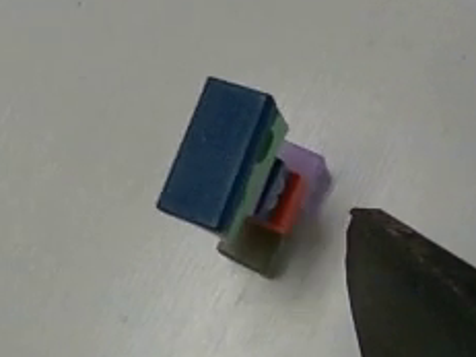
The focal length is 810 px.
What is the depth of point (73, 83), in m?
0.527
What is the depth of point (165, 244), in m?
0.479
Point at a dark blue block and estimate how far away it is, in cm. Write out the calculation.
Position in the image: (231, 120)
Endpoints: (191, 221), (246, 87)
Size in pixels = √((246 - 191)² + (221 - 87)²) = 145 px
Real size ≈ 5.9 cm
Depth = focal length · real size / size in pixels = 810 · 5.9 / 145 = 33.0 cm
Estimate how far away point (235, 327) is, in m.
0.454
